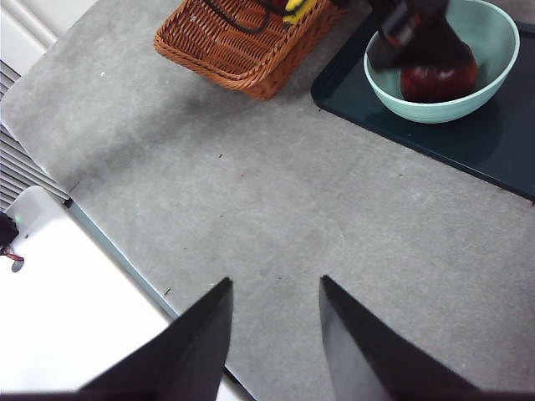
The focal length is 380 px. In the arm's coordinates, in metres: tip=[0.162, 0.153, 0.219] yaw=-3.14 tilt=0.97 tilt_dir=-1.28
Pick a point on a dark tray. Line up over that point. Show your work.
Dark tray: at (489, 144)
Spot straight below the gripper: (375, 369)
Gap right in the image ≈ 0.119 m
Gap up in the image ≈ 0.171 m
Image right, in the arm's axes = (cos(yaw), sin(yaw)) = (cos(-3.14), sin(-3.14)) = (-1.000, -0.002)
Image up, in the arm's axes = (-sin(yaw), cos(yaw)) = (0.002, -1.000)
Move = gap right * image right + gap up * image up = 0.119 * (-1.000, -0.002) + 0.171 * (0.002, -1.000) = (-0.119, -0.171) m
Target = tip + move = (0.162, 0.153) + (-0.119, -0.171) = (0.043, -0.018) m
Length of the move = sqrt((-0.119)^2 + (-0.171)^2) = 0.208 m
Lined up before the move (within 0.02 m)? 0.208 >= 0.02, so no
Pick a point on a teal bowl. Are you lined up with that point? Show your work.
Teal bowl: at (480, 22)
Spot straight below the gripper: (375, 369)
Gap right in the image ≈ 0.133 m
Gap up in the image ≈ 0.264 m
Image right, in the arm's axes = (cos(yaw), sin(yaw)) = (cos(-3.14), sin(-3.14)) = (-1.000, -0.002)
Image up, in the arm's axes = (-sin(yaw), cos(yaw)) = (0.002, -1.000)
Move = gap right * image right + gap up * image up = 0.133 * (-1.000, -0.002) + 0.264 * (0.002, -1.000) = (-0.132, -0.264) m
Target = tip + move = (0.162, 0.153) + (-0.132, -0.264) = (0.030, -0.111) m
Length of the move = sqrt((-0.132)^2 + (-0.264)^2) = 0.295 m
Lined up (within 0.02 m)? 0.295 >= 0.02, so no
